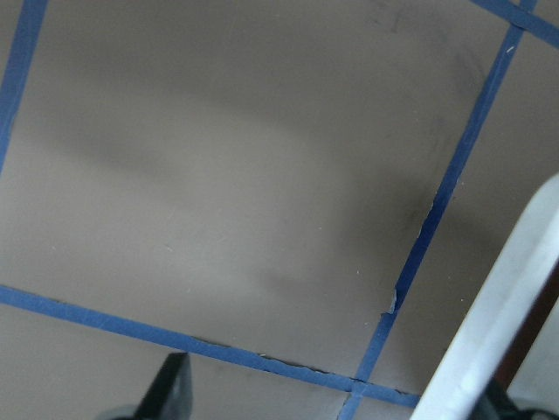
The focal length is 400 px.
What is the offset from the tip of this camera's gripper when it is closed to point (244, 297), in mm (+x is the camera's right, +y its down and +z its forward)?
(-34, -7, 77)

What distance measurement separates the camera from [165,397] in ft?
0.376

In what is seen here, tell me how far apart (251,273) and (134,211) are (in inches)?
2.88

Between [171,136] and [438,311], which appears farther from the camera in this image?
[438,311]

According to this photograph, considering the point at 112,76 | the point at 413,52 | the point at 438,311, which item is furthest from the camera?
the point at 438,311

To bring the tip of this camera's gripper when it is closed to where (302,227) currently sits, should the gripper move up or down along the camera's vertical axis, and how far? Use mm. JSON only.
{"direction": "up", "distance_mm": 49}

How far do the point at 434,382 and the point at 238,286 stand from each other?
0.405 ft

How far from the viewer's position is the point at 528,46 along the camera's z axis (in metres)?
0.232

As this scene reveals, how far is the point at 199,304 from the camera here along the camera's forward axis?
0.765 ft

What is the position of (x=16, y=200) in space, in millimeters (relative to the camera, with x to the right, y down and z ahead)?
(-137, -3, 206)

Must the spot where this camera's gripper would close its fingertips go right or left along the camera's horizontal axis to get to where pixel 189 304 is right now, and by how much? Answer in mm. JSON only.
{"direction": "left", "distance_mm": 66}

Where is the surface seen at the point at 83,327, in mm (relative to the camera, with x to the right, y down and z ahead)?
(-112, 67, 225)

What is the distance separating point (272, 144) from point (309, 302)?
0.319 ft

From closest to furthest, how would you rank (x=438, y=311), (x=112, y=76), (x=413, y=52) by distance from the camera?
(x=112, y=76) < (x=413, y=52) < (x=438, y=311)

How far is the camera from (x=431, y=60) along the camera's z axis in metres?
0.225

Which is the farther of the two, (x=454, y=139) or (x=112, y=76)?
(x=454, y=139)

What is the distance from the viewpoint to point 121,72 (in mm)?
201

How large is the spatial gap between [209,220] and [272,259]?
0.043 meters

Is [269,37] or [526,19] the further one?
[526,19]

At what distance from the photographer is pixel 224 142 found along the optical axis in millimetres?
216

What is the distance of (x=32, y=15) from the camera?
190 millimetres

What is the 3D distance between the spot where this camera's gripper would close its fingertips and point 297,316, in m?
0.086

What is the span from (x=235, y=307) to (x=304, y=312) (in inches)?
1.66

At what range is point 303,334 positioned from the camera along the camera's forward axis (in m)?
0.249

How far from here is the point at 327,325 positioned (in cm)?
25.0

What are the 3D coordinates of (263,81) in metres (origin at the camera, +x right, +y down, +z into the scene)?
(-0.011, -0.066, 0.212)

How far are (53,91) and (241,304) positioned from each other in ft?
0.489
